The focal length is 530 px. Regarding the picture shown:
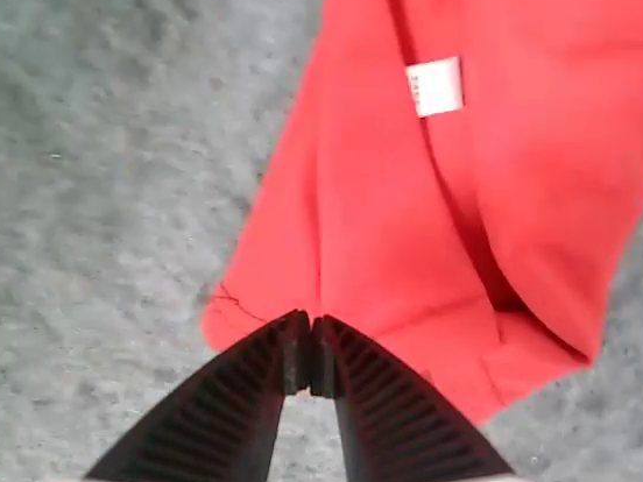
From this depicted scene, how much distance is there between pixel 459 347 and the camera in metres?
0.194

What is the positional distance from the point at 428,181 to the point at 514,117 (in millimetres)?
34

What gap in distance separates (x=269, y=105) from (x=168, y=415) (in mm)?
105

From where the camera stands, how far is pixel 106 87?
165 millimetres

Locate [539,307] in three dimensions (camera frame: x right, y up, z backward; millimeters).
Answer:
(77, -24, -186)

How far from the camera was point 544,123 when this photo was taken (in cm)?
16.4

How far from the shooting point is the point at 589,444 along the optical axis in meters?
0.215

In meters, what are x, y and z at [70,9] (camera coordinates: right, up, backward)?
(-0.073, 0.068, -0.157)

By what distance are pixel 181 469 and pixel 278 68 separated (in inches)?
4.72

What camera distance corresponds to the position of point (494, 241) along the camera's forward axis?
180mm

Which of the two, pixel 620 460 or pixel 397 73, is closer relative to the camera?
pixel 397 73

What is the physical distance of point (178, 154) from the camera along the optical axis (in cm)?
17.3

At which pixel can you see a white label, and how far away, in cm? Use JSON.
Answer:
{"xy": [436, 85], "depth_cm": 16.9}

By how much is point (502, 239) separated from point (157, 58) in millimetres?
125

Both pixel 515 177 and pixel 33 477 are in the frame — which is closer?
pixel 515 177

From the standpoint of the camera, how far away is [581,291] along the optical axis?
18.3cm

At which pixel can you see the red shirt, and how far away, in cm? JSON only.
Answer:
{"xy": [468, 197], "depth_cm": 18.1}

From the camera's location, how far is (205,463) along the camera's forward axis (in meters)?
0.085
